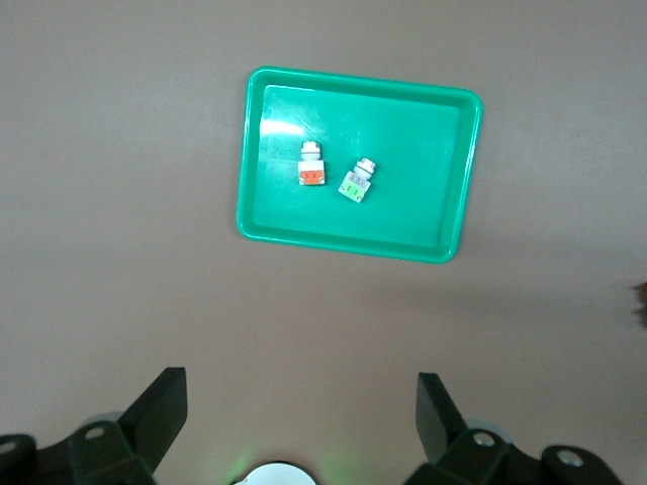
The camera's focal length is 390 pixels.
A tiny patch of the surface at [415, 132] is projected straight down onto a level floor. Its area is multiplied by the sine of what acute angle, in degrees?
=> 89
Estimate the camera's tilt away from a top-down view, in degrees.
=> 11
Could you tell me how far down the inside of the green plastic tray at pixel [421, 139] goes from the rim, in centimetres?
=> 2.3
